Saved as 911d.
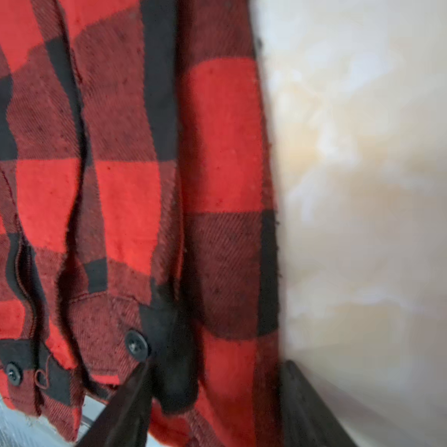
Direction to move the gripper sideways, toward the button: left.
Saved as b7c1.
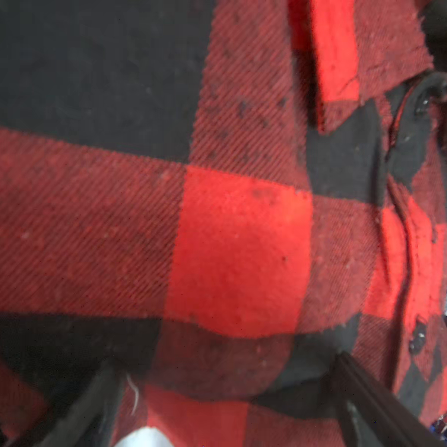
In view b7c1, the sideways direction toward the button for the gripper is right.
